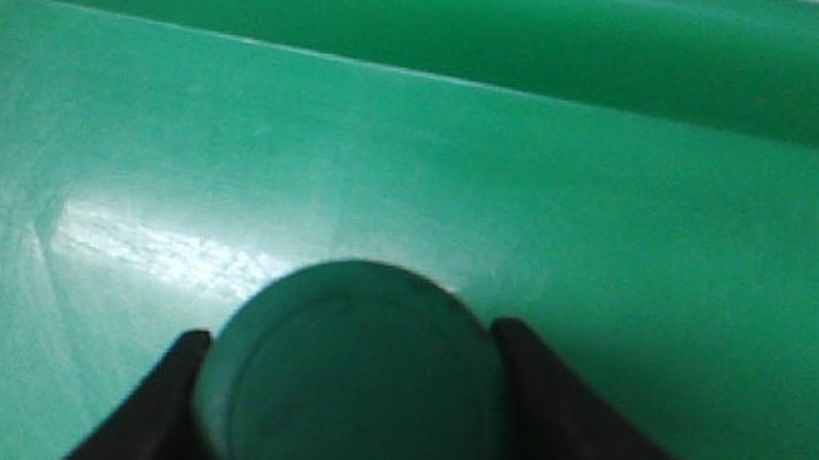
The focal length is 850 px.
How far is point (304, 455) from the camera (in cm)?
9.1
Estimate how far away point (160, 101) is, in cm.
19.5
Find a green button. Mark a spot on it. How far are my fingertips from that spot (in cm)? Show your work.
Where the fingertips would meet: pixel (366, 393), depth ≈ 11.7 cm
Green button: pixel (353, 405), depth ≈ 9.3 cm
Forward = object depth - fingertip depth = 9.3 - 11.7 = -2.4 cm
Right of the fingertips ≈ -0.2 cm
Down from the fingertips ≈ -0.5 cm
Straight-line distance = √(forward² + right² + down²) = √((-2.4)² + (-0.2)² + (-0.5)²) = 2.5 cm
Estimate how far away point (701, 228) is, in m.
0.178
